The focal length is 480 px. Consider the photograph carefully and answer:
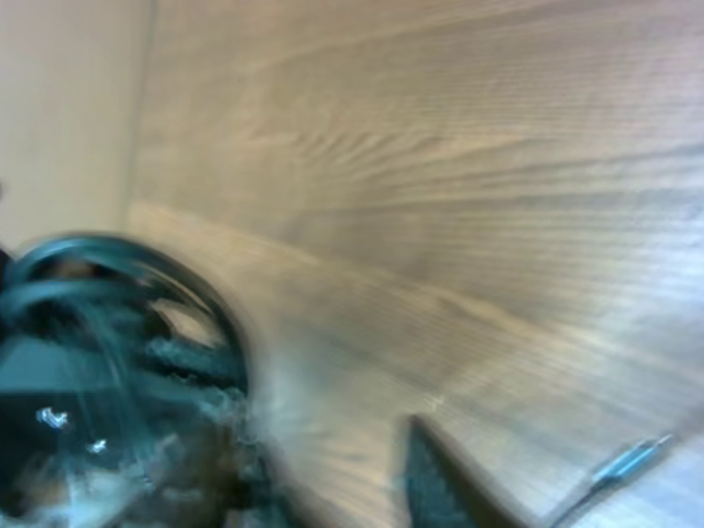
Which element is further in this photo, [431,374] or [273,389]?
[273,389]

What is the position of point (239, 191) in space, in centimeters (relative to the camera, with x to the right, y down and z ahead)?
(-14.1, -9.1, 59.0)

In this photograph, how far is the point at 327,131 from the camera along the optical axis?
48.2cm

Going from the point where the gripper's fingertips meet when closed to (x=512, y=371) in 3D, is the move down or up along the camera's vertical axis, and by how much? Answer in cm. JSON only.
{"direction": "down", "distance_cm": 4.0}

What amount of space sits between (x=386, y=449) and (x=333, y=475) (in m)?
0.075

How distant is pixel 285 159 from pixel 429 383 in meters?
0.291

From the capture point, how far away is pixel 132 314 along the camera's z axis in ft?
0.511

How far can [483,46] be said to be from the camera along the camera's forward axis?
36.5cm

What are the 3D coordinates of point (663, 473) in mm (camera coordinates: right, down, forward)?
(172, 116, 272)

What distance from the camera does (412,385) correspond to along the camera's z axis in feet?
1.283

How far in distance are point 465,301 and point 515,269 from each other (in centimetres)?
4.5

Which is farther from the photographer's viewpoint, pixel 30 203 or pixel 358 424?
pixel 30 203

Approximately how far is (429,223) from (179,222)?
1.466 ft

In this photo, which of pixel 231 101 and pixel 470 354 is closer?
pixel 470 354

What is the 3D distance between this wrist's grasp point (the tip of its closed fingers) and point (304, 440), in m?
0.412

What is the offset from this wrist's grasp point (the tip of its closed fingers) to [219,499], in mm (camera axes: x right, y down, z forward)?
(-16, 4, -18)

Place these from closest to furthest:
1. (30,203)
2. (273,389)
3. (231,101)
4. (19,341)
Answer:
1. (19,341)
2. (273,389)
3. (231,101)
4. (30,203)

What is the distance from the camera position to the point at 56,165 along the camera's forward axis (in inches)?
30.14

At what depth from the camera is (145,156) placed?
2.646 feet

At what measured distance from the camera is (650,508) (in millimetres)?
275

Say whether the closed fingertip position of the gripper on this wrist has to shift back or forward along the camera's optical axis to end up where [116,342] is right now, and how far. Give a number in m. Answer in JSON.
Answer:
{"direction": "forward", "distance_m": 0.056}

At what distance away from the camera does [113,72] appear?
0.796 m

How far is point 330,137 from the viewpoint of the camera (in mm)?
477

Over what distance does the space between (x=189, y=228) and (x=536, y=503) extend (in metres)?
0.546

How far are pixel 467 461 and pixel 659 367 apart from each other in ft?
0.480

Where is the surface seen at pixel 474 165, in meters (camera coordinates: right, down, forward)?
(0.092, -0.075, 0.365)

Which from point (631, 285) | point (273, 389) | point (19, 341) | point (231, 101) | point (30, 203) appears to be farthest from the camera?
point (30, 203)
